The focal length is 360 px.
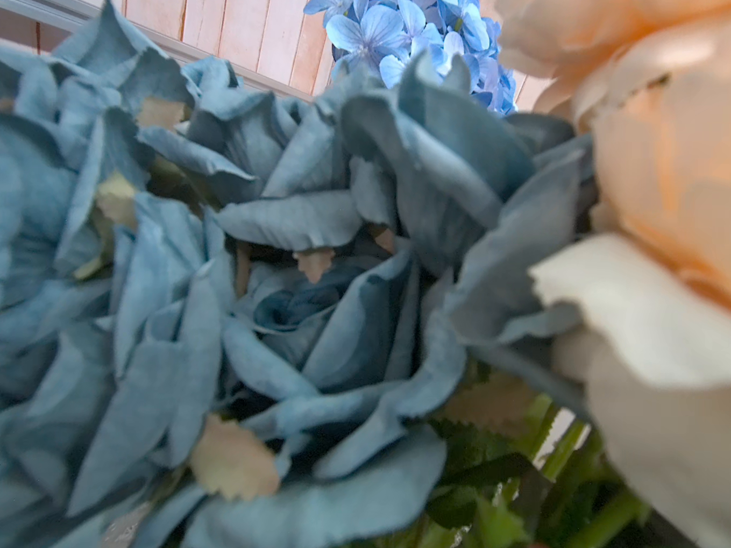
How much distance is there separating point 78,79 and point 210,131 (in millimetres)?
26

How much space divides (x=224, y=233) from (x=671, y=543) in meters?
0.106

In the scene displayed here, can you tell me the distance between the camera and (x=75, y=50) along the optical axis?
0.307 feet

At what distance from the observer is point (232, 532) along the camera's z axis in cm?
6.3

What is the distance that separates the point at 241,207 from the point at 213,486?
5.2cm

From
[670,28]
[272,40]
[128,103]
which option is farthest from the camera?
[272,40]

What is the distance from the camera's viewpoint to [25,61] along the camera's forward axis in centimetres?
8.4

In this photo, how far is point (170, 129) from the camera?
9.4cm

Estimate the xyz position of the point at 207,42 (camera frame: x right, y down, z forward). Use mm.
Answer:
(-214, -300, 542)

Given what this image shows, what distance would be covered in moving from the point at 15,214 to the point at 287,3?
661 mm

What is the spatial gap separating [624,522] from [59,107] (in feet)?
0.461

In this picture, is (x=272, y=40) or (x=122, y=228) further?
(x=272, y=40)

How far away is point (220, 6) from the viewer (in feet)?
1.753

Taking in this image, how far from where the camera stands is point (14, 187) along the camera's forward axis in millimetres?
71

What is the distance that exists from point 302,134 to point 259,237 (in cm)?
2.3

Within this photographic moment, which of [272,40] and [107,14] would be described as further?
[272,40]

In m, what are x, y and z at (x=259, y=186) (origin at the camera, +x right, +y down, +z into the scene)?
(-0.024, -0.019, 0.088)

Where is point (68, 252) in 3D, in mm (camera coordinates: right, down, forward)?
(-54, -4, 75)

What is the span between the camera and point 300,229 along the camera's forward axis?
79 mm

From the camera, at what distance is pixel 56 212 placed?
77 millimetres

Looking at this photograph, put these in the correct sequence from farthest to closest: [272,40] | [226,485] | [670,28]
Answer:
[272,40]
[226,485]
[670,28]

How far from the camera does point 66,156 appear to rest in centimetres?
7.7

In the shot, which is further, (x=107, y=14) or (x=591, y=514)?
(x=107, y=14)
